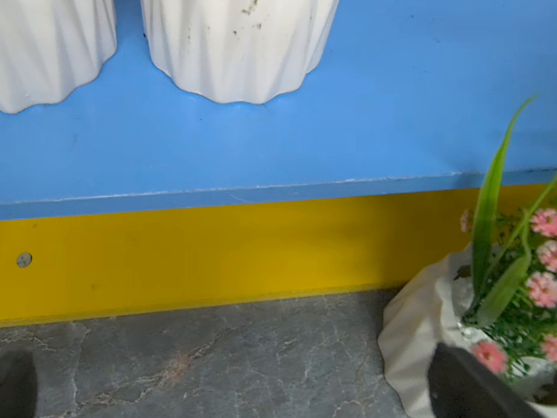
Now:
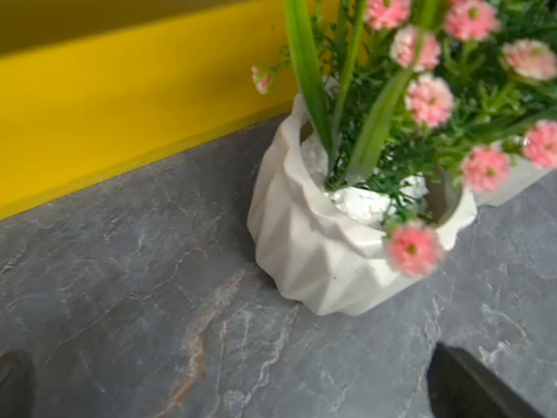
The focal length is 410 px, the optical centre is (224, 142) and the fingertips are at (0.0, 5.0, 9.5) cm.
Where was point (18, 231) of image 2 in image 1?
[210, 323]
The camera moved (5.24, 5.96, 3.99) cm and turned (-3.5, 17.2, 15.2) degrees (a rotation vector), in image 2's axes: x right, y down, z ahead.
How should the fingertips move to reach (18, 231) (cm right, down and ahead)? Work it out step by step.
In image 1: (210, 323)
Lens distortion: small
With the camera's turn undone = (210, 323) rotated by (3.5, -17.2, -15.2) degrees = (132, 314)
Parallax in x = 132 - 18 = 114 px
Pixels from centre = 132 - 224 = -92 px
Depth = (focal length * move right - pixels from centre * move ahead) / parallax = (410 * 5.24 - (-92) * 3.99) / 114 = (2148.4 - (-367.08)) / 114 = 2515.48 / 114 = 22.1 cm
Right of the camera ≈ -11.1 cm
Down from the camera ≈ 4.5 cm
Offset = (right, down, depth) - fingertips = (-11.1, 4.5, 22.1) - (0.0, 5.0, 9.5) = (-11.1, -0.5, 12.6) cm
Would the fingertips close on that exact spot? no
